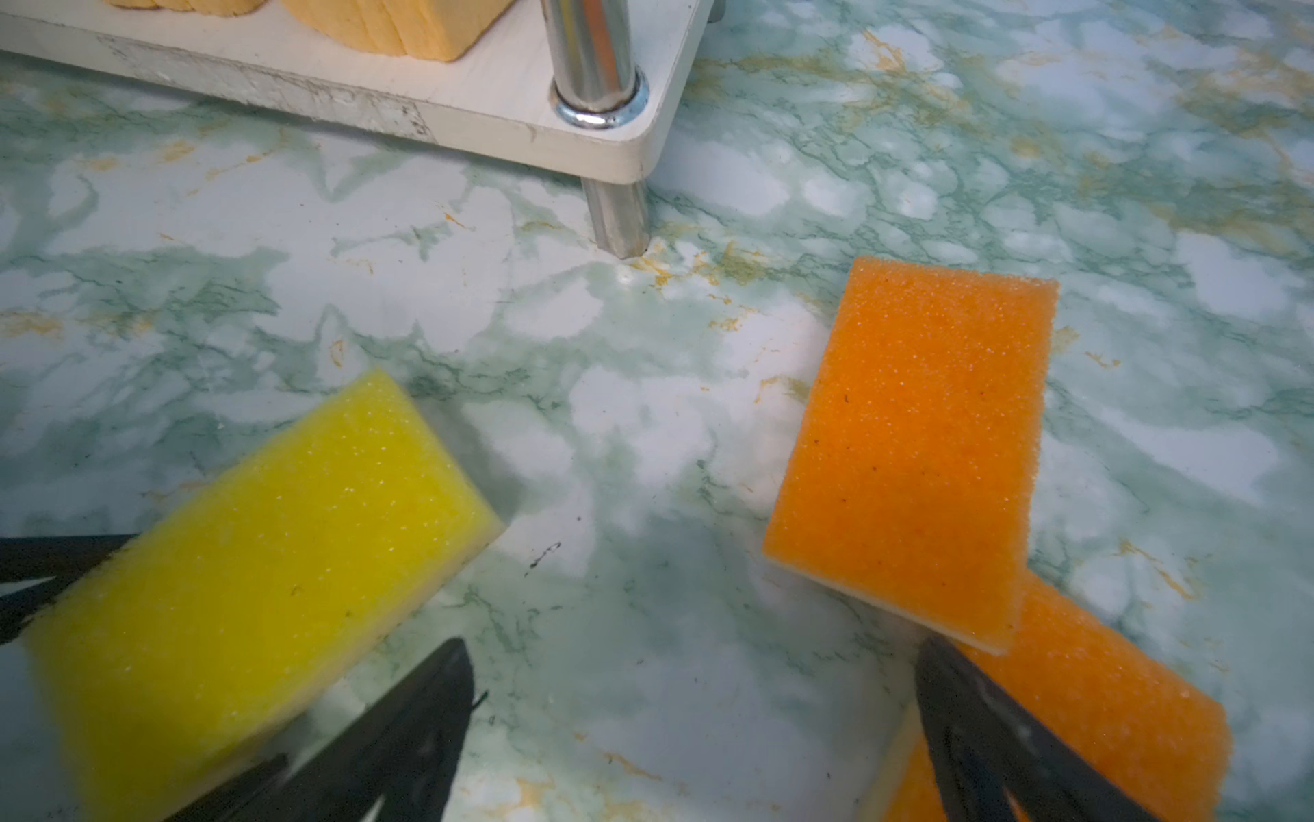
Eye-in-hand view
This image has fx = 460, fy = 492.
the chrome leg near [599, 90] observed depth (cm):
14
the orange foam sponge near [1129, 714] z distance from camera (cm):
13
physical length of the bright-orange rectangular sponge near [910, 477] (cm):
11
